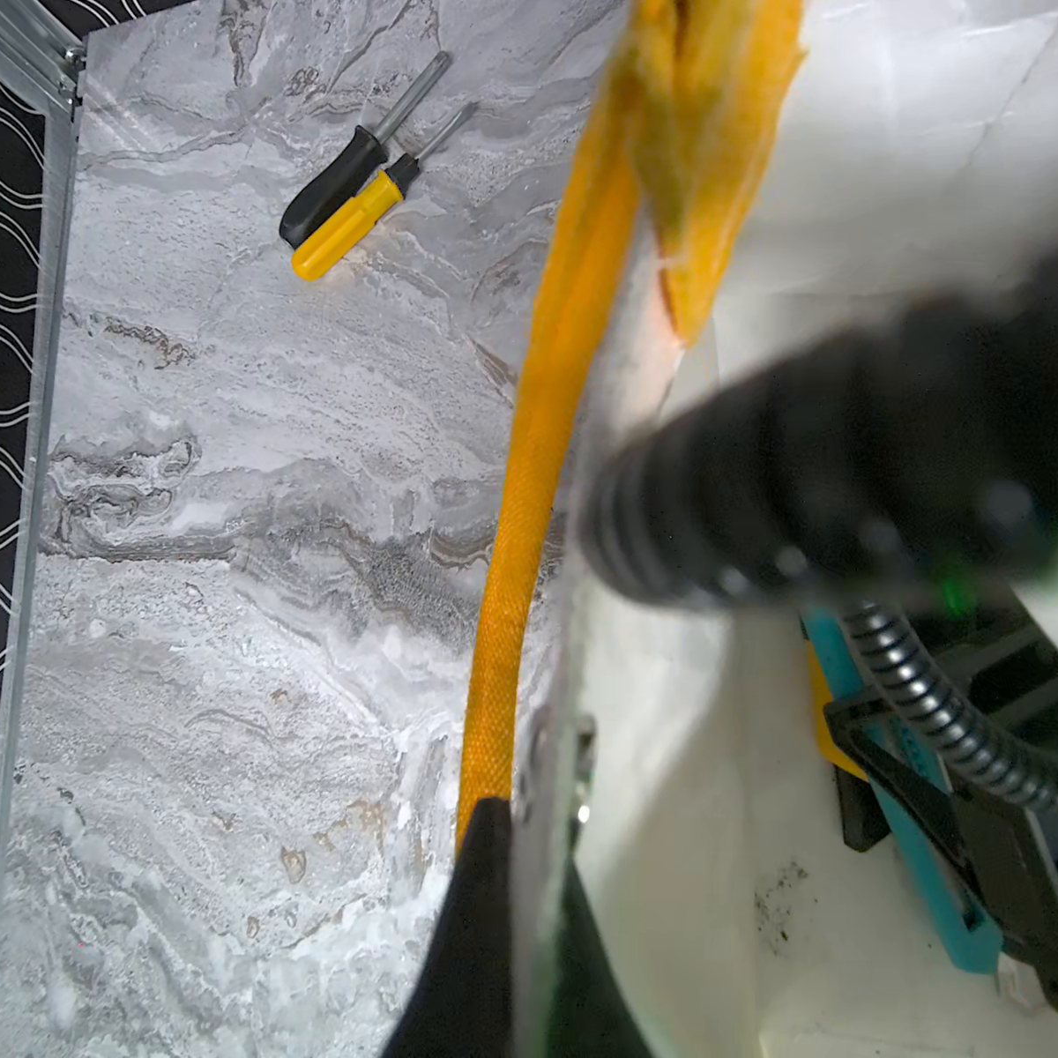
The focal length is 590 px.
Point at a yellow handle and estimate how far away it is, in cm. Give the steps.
Location: (348, 226)
Endpoints: (297, 274), (393, 182)
Apparent span = √((393 − 297)² + (274 − 182)²) = 133 px
Physical span ≈ 7.4 cm
Depth = focal length × physical span ÷ apparent span = 590 × 7.4 ÷ 133 = 32.8 cm
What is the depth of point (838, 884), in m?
0.247
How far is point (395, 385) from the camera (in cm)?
32.9
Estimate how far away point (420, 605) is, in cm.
30.3
